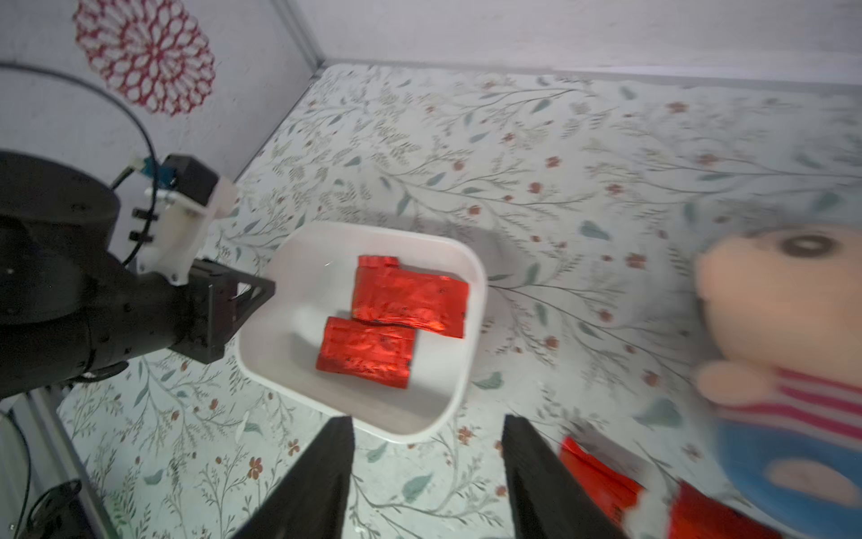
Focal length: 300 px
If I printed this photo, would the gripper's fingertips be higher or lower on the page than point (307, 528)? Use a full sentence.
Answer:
In the photo, the gripper's fingertips appear higher than point (307, 528).
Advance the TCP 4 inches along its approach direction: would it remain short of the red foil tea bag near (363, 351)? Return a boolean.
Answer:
True
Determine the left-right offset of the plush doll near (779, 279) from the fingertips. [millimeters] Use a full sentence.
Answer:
Taken left-right from the claw, the plush doll near (779, 279) is located 205 millimeters to the right.
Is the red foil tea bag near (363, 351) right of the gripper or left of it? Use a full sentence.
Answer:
For alignment with the red foil tea bag near (363, 351), the direction of travel is left.
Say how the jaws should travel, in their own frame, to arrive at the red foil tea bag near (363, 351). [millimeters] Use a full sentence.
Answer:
The hand-frame displacement from the fingertips to the red foil tea bag near (363, 351) is 68 millimeters to the left, 125 millimeters down and 177 millimeters forward.
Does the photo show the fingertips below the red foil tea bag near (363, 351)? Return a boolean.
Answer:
True.
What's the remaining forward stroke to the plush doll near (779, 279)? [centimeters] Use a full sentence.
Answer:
Looking down the gripper's axis, the fingertips are behind the plush doll near (779, 279) by 9 centimeters.
